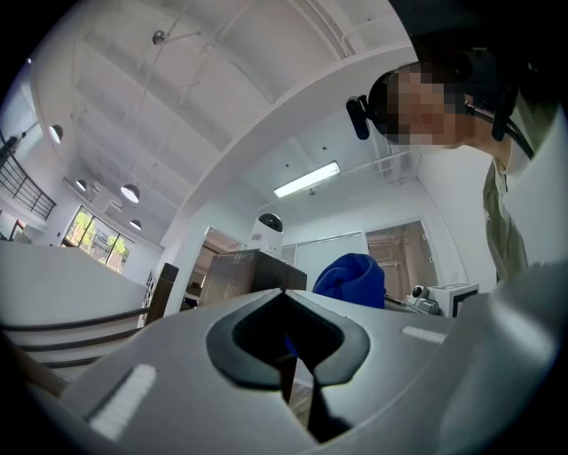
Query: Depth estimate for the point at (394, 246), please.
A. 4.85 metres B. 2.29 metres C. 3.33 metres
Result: B. 2.29 metres
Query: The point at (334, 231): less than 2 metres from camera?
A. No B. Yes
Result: A. No
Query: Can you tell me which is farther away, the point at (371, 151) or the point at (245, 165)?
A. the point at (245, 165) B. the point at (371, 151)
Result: B. the point at (371, 151)
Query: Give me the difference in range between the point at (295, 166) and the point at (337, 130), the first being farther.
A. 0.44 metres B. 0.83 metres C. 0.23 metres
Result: B. 0.83 metres
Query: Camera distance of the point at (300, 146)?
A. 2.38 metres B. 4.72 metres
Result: A. 2.38 metres
